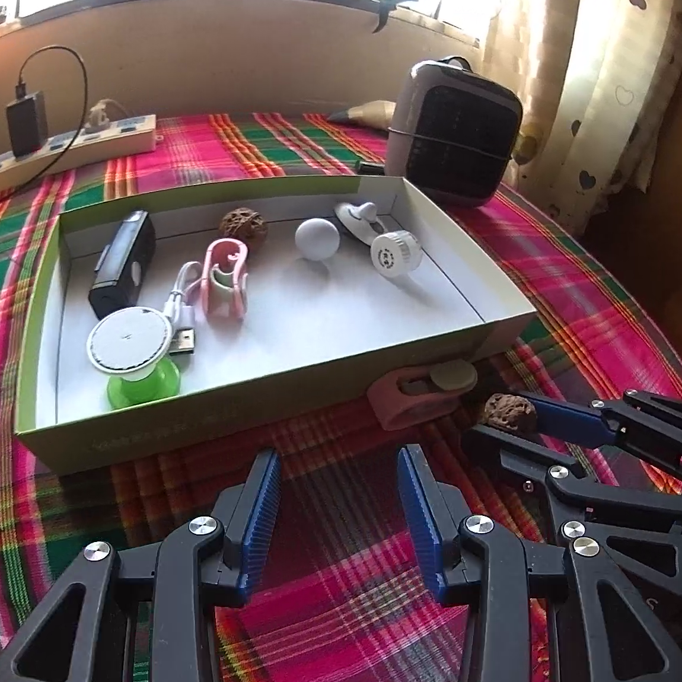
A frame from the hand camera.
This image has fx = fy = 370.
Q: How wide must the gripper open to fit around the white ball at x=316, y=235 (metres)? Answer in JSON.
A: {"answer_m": 0.026}
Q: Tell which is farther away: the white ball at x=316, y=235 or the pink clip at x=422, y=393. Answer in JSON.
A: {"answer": "white ball"}
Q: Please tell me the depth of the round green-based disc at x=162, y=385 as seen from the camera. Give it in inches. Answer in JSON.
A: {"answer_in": 5.3}
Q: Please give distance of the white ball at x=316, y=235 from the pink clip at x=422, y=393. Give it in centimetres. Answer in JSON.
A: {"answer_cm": 11.0}
